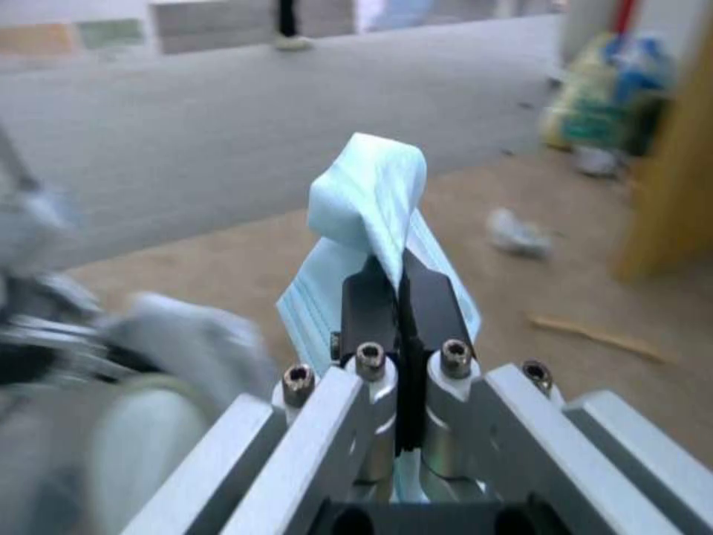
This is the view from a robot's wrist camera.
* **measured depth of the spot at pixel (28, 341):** 21 cm
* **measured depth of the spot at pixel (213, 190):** 120 cm
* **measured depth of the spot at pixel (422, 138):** 145 cm
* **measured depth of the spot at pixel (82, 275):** 90 cm
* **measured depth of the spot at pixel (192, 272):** 90 cm
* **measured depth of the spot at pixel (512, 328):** 74 cm
